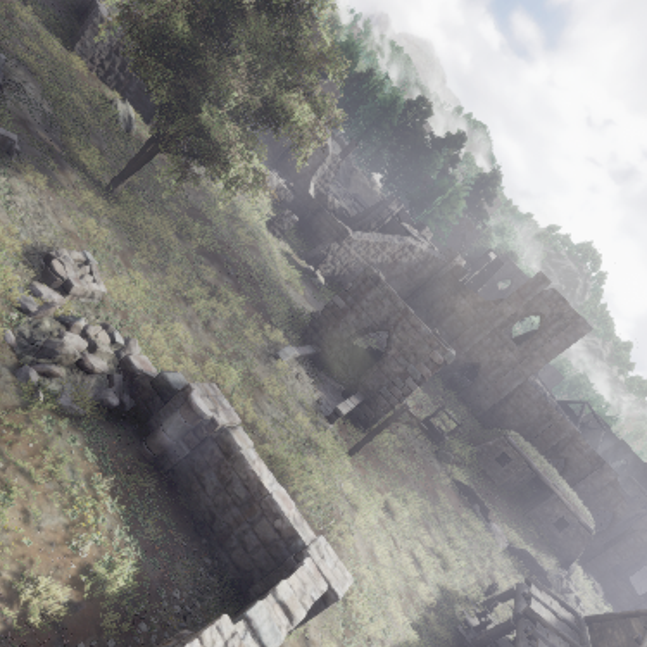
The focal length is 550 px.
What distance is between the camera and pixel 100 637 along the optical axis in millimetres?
8708

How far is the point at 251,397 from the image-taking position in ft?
62.2

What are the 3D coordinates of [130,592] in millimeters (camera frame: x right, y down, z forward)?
(-3719, 5185, 9811)

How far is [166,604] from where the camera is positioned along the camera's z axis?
33.7 ft

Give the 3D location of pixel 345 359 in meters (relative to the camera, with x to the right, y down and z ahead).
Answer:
(1.22, 2.26, 32.37)

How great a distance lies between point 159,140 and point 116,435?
38.5ft

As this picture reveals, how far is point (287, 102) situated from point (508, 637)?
23590 millimetres

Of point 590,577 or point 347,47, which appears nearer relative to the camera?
point 590,577

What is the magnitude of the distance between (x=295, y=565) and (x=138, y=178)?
18736 millimetres

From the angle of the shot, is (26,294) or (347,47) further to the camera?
(347,47)

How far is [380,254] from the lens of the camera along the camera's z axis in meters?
43.3

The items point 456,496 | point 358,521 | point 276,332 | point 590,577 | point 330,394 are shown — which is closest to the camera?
point 358,521

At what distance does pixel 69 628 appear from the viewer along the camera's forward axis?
8.34m

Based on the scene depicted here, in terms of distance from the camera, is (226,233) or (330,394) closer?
(330,394)

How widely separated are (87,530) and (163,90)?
501 inches

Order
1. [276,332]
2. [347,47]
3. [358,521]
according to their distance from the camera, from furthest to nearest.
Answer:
[347,47] > [276,332] > [358,521]

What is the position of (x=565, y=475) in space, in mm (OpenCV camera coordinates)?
(19066, 12287, 44402)

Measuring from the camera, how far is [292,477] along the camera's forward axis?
665 inches

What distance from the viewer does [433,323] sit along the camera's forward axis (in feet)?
155

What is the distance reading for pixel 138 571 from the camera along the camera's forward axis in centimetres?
1022

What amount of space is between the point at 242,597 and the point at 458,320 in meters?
37.6

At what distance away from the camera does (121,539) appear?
1054cm

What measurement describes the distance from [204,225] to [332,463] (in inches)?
539
